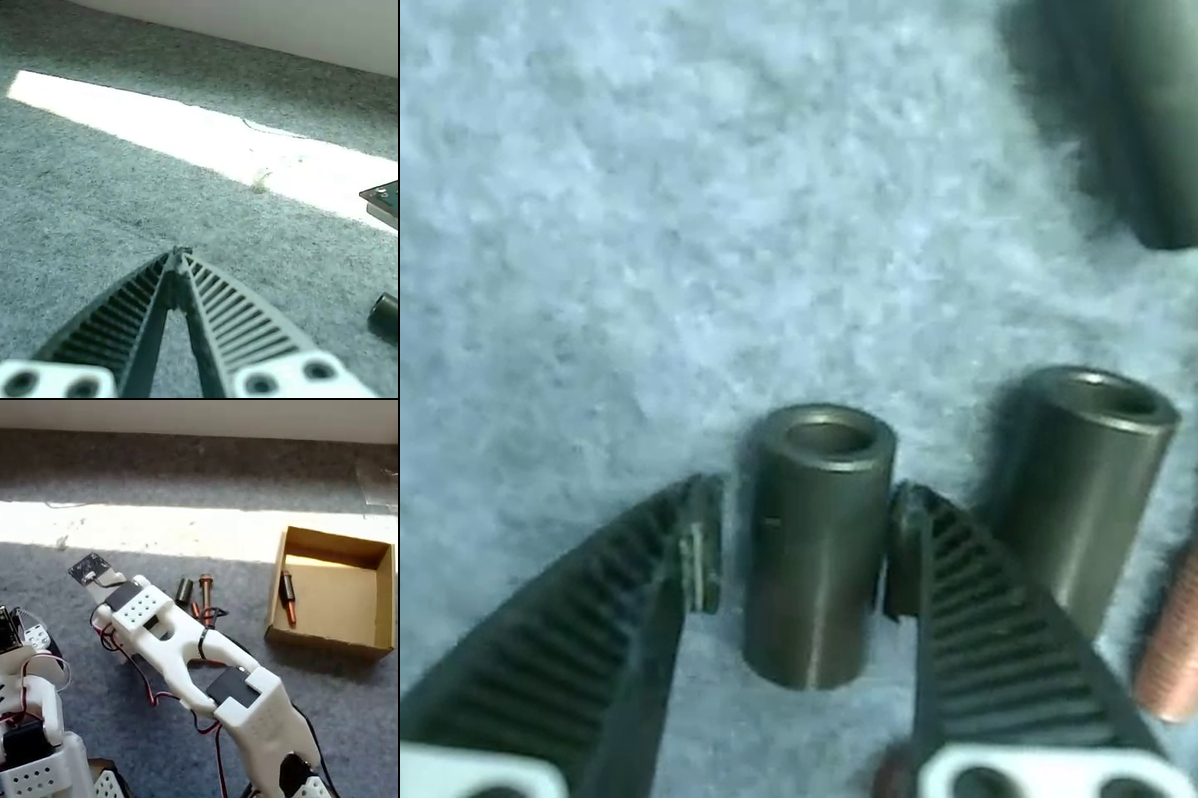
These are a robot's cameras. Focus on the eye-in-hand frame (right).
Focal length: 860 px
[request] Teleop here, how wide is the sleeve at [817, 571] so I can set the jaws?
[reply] The sleeve at [817, 571]: about 18mm.
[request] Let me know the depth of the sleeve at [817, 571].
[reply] I'd say 107mm.
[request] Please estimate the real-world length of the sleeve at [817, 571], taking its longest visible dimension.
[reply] Somewhere around 38mm.
